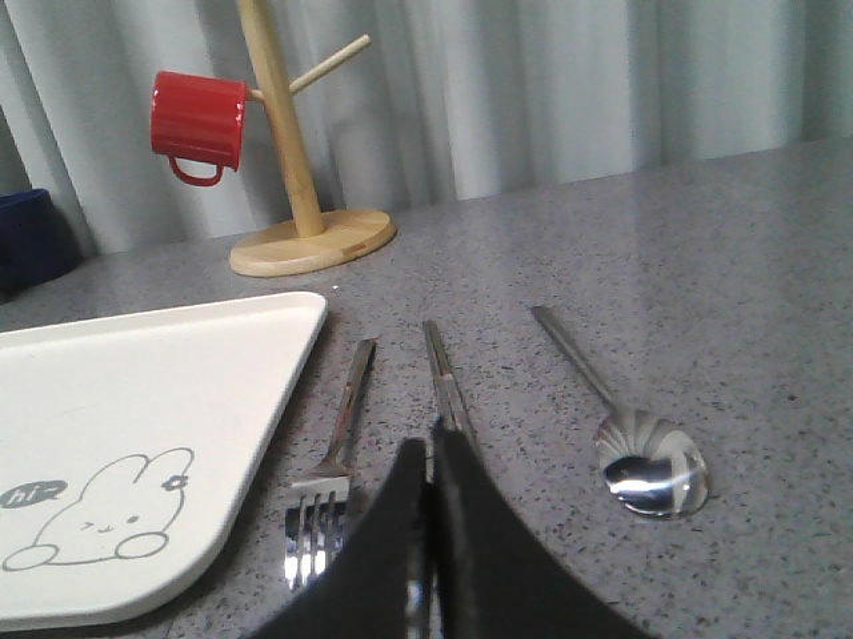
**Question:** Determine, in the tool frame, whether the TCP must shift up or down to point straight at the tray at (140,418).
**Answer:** down

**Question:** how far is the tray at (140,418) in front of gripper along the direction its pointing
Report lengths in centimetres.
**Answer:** ~20.8 cm

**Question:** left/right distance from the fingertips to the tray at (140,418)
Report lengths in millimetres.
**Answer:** left by 154 mm

